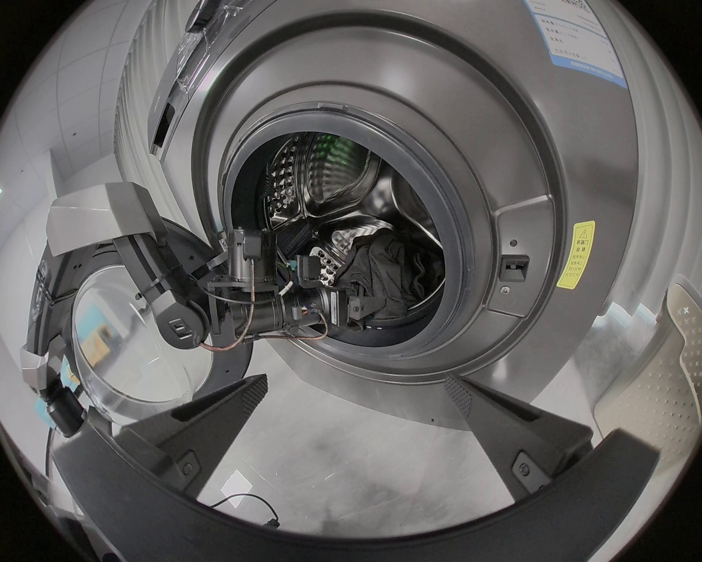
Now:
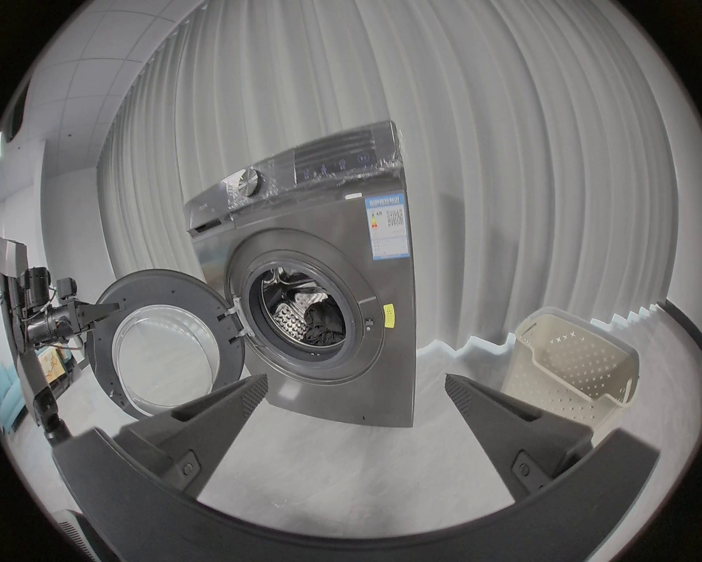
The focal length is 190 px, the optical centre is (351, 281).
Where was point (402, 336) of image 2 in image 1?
[578, 310]
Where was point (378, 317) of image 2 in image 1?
[543, 256]
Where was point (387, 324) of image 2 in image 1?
[566, 278]
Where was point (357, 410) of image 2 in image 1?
[424, 411]
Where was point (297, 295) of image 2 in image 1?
[336, 234]
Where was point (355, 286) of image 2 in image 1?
[492, 159]
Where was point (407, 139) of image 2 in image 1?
out of view
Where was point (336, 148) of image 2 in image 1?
out of view
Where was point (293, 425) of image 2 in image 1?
[332, 412]
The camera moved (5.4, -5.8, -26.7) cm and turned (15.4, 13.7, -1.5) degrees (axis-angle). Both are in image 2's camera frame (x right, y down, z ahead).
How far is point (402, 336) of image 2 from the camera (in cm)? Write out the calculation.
Same point in image 1: (578, 310)
Lens distortion: too large to triangulate
Depth ≈ 39.6 cm
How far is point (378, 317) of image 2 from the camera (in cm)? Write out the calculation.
Same point in image 1: (543, 256)
Lens distortion: too large to triangulate
Depth ≈ 39.8 cm
